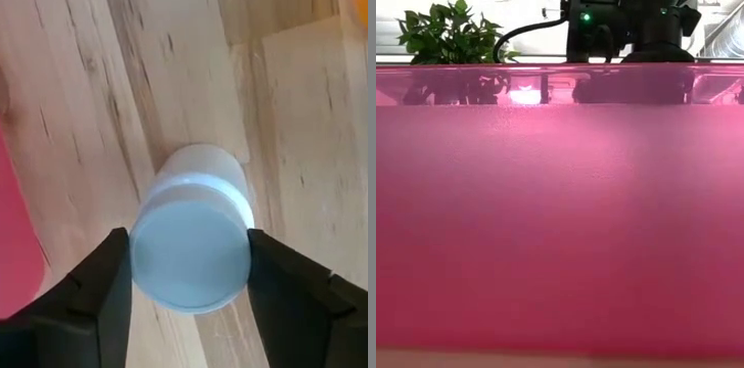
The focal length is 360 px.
The point at (268,19) sits deeper in the scene than the white bottle at (192,242), by 45 millimeters.
From the camera's viewpoint, the farther of the point at (209,291) and the point at (302,11) is the point at (302,11).
Along the camera's viewing axis, the point at (308,230) is 169 millimeters out.
The z-distance from the camera to the point at (143,2) is 146 millimeters.
The point at (357,31) has a depth from the camera of 142 millimeters.
Seen from the camera, the point at (34,97) lies at a depth of 163 millimeters.
